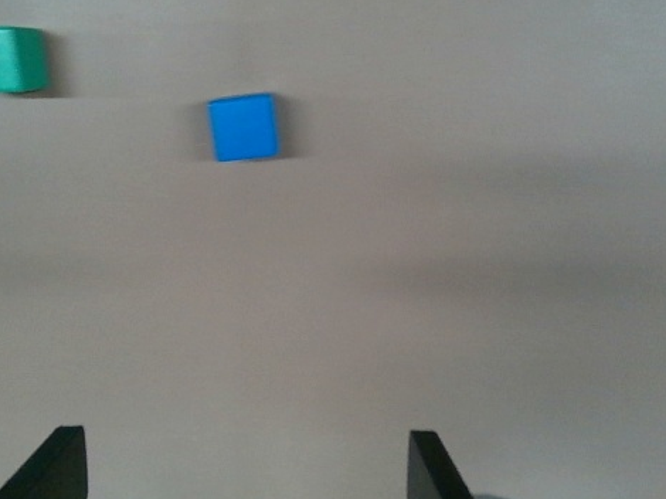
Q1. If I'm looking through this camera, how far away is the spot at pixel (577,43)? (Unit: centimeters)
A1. About 47.3 cm from the camera.

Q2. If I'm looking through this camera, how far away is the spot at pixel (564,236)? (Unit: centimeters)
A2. About 52.9 cm from the camera.

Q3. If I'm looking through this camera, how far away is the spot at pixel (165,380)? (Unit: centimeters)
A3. About 56.6 cm from the camera.

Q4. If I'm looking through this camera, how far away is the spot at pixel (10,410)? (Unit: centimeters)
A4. About 57.2 cm from the camera.

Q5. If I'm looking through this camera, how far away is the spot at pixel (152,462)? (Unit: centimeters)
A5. About 60.1 cm from the camera.

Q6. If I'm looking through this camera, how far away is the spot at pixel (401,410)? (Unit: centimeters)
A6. About 58.7 cm from the camera.

